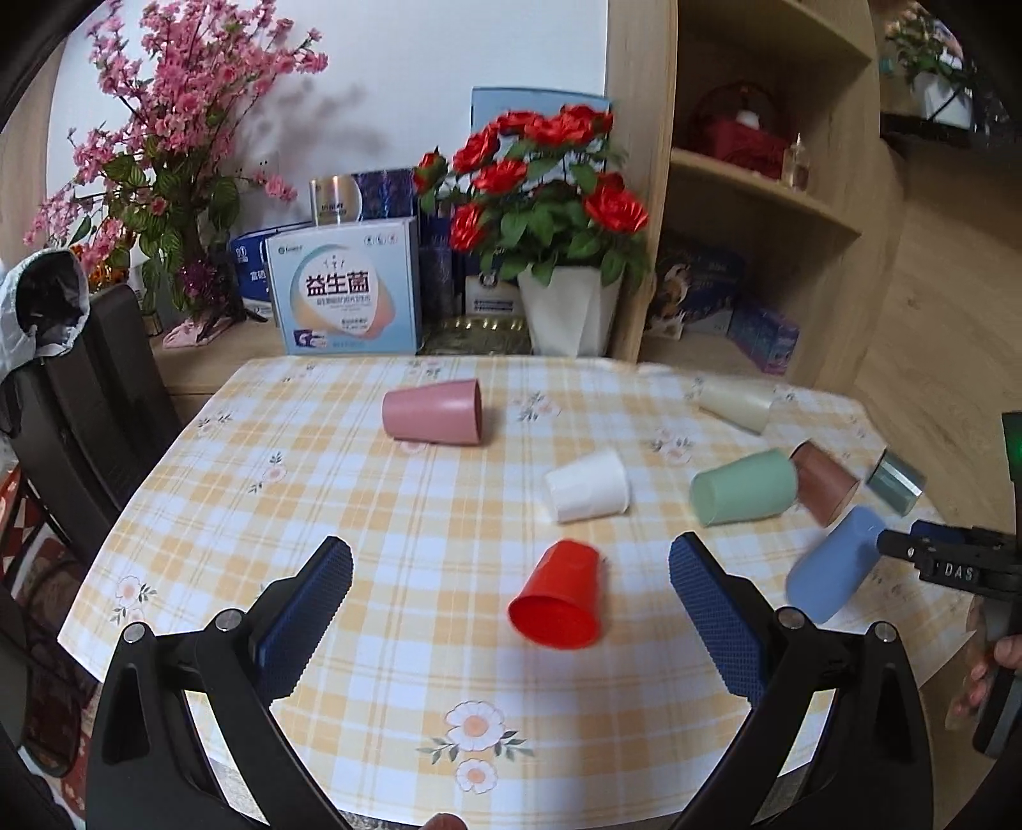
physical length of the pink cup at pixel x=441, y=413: 4.3 inches
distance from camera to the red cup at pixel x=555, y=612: 10.7 inches
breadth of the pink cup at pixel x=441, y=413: 2.5 inches
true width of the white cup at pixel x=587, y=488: 2.8 inches
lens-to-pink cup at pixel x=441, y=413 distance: 15.9 inches
